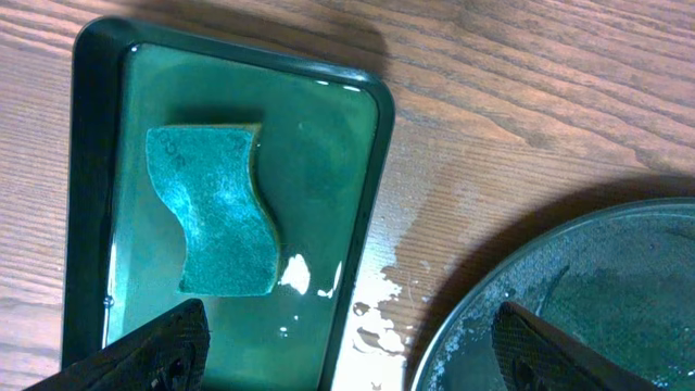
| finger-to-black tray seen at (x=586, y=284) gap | 9.8 inches |
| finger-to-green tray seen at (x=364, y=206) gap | 6.0 inches |
